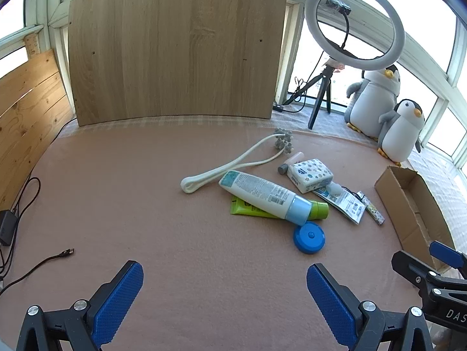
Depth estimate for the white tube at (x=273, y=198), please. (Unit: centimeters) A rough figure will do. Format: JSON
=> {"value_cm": 27}
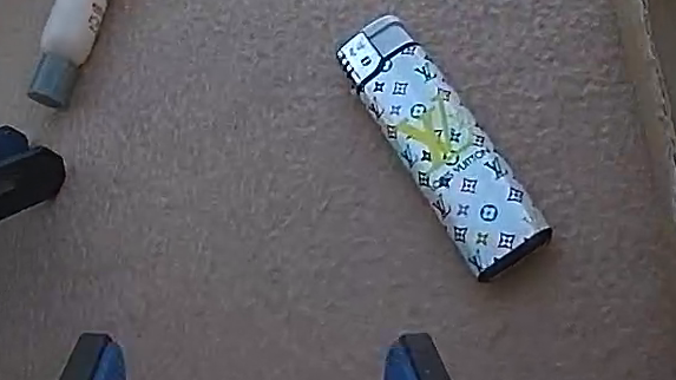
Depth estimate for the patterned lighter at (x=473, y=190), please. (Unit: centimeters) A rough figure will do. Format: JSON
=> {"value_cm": 18}
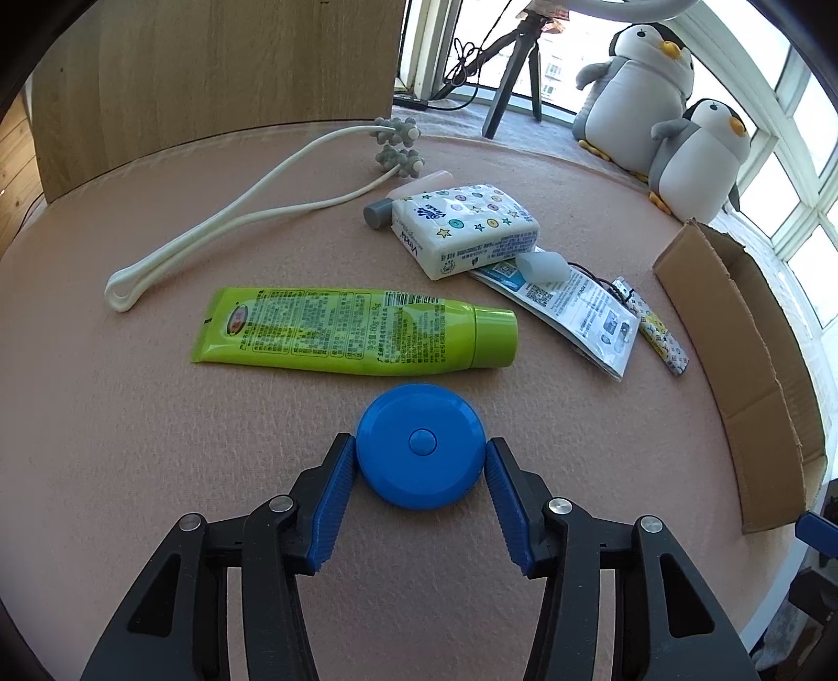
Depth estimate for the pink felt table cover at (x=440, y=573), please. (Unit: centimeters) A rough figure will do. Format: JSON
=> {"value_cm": 11}
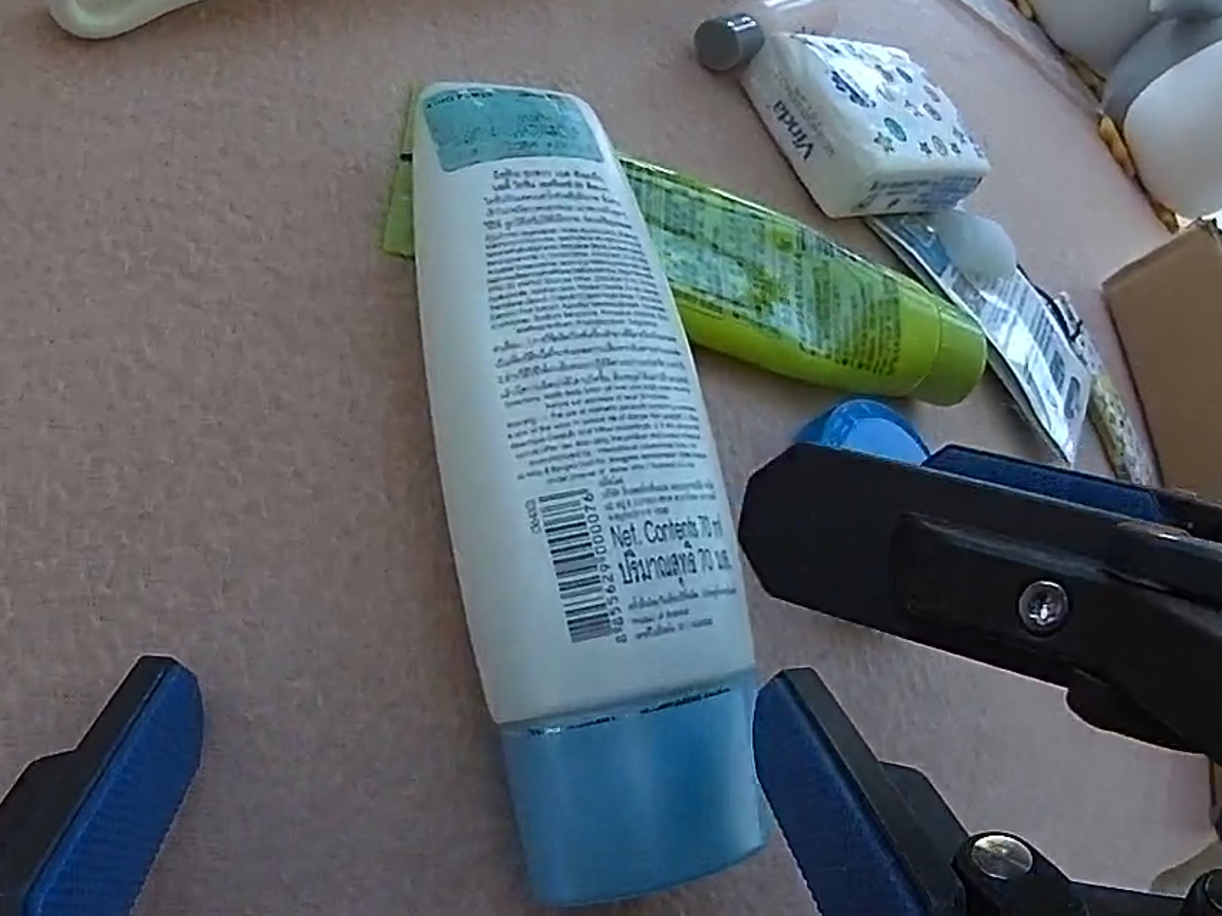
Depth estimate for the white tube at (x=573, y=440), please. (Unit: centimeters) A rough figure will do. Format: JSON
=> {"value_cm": 13}
